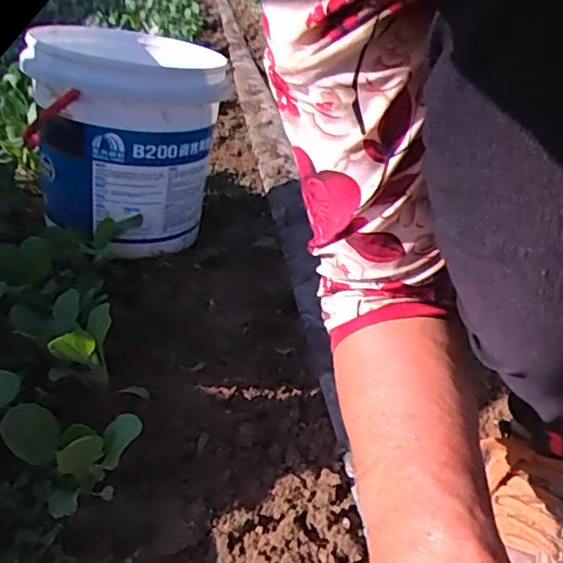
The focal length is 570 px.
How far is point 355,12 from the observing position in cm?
21.4

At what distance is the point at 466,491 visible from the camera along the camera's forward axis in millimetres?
225

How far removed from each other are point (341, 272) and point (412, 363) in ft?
0.211

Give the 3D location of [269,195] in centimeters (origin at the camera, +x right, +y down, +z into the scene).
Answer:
(-2.2, -15.9, 104.7)

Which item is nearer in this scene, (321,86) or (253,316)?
(321,86)

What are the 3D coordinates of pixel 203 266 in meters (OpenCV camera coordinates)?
(-0.112, -0.021, 0.809)

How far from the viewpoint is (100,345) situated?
0.542 meters

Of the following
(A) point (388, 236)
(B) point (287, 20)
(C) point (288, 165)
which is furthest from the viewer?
(C) point (288, 165)

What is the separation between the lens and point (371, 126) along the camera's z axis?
248 mm

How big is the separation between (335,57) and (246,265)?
1.957ft

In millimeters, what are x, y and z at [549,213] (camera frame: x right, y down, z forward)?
(61, -15, 130)

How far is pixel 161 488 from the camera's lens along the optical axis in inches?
18.21

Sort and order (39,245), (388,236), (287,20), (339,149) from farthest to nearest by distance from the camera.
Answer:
(39,245) > (388,236) > (339,149) > (287,20)

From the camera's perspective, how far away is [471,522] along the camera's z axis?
21.2 centimetres

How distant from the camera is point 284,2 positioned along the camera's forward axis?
22.9cm

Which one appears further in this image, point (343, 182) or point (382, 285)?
point (382, 285)

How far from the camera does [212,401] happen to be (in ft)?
1.835

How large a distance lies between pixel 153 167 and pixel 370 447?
584mm

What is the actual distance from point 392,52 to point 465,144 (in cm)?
10.1

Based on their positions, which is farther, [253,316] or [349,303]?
[253,316]

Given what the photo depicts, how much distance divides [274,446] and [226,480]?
55mm

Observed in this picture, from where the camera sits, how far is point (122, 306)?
2.145 ft

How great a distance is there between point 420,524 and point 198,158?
0.645 m
